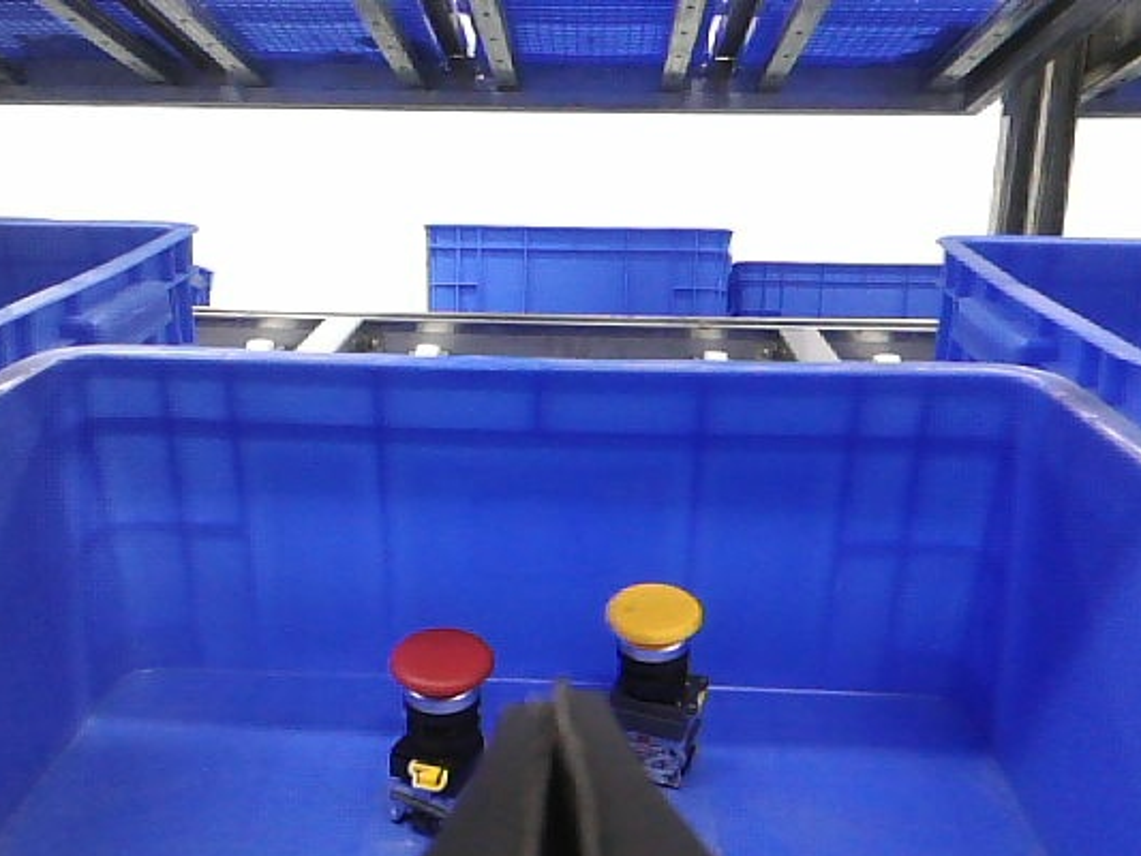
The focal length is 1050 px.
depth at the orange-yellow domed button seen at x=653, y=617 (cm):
41.6
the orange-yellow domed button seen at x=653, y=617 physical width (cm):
3.8
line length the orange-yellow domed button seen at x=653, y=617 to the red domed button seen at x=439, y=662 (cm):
8.6
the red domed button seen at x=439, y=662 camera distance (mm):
394
